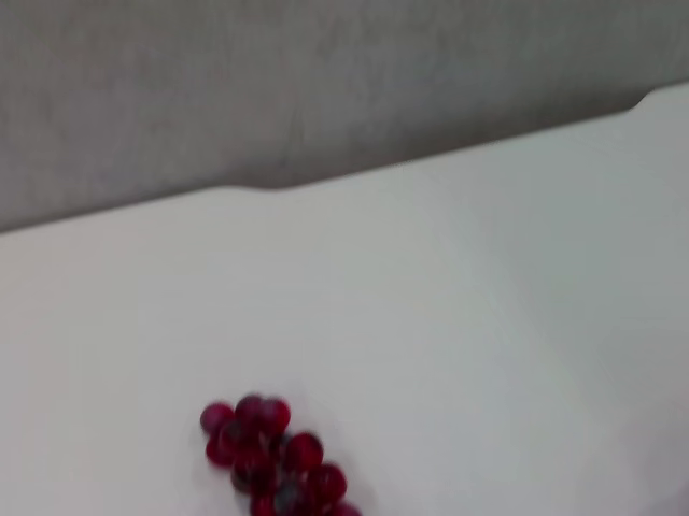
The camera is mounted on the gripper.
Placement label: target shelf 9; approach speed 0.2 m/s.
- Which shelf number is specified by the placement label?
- The placement label specifies shelf 9.
- When you look at this photo, can you tell me which of the two, the spot at (x=404, y=72) or the grape at (x=270, y=450), is positioned farther away from the camera that took it?
- The spot at (x=404, y=72)
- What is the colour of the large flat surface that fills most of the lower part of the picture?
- White or pale grey
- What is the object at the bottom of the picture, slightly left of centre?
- It is a bunch of grapes.
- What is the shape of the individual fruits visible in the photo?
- Round, nearly spherical
- If you measured from the camera, would the spot at (x=391, y=428) or the spot at (x=306, y=302) be closer?
- The spot at (x=391, y=428)
